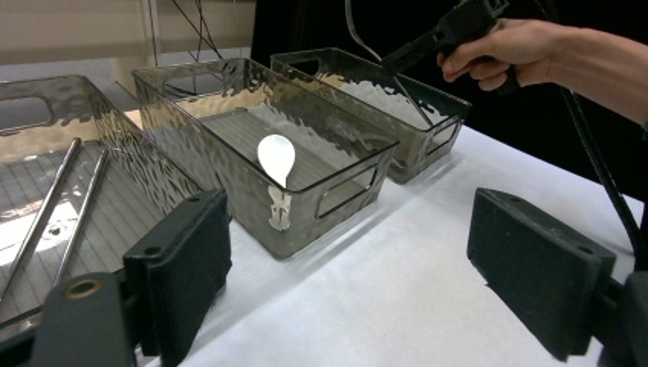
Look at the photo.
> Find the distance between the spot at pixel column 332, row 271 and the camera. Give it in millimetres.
282
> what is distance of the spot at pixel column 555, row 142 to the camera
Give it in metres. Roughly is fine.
0.81
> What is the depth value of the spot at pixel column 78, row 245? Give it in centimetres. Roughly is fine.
26
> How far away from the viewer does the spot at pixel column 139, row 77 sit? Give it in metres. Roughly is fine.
0.35
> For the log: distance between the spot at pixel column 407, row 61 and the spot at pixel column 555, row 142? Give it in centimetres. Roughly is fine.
64
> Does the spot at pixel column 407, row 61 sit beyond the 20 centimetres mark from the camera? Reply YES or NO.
YES
